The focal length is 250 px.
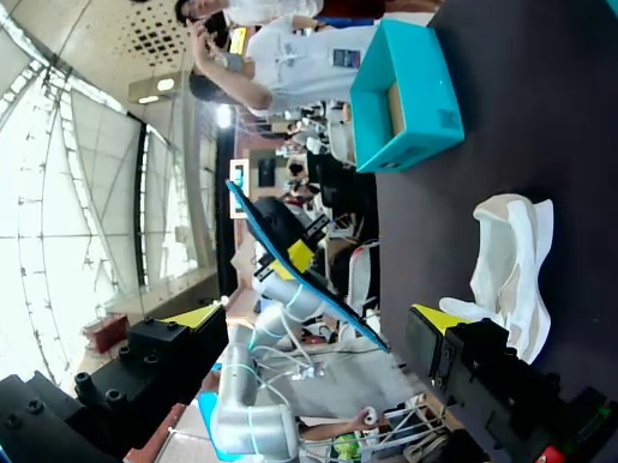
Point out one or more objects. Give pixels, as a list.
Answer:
- insole (334, 302)

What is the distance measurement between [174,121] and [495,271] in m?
7.49

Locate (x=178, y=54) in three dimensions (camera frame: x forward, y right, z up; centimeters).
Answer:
(488.1, -360.2, 467.6)

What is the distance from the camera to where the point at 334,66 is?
0.84 m

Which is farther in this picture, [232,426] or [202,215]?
[202,215]

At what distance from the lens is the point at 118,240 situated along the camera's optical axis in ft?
15.68

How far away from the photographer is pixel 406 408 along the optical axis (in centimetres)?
181.7

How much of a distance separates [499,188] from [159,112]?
7.62 m

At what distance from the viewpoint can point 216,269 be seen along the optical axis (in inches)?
302.97

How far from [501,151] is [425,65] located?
24.3 cm

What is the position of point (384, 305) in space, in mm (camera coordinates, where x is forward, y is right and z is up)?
(969, 305, -304)

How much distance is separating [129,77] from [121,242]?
4.57 m

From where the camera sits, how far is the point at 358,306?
5.259 ft

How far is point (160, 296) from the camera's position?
18.662 ft

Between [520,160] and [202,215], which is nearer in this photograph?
[520,160]

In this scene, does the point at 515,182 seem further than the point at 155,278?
No

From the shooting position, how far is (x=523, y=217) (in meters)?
0.23

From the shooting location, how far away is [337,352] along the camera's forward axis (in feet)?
3.15
